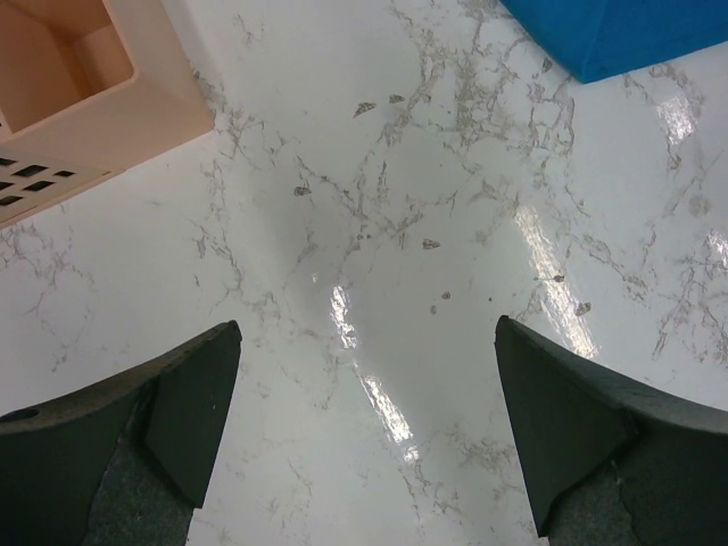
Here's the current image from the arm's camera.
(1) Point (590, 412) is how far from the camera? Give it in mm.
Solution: 84 mm.
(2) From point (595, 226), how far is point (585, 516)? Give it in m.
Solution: 0.223 m.
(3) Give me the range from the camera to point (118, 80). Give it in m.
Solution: 0.269 m.
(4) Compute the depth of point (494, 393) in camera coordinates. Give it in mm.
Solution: 284 mm.
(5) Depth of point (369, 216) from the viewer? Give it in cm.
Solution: 27.6 cm.
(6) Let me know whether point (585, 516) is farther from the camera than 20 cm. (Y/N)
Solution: N.
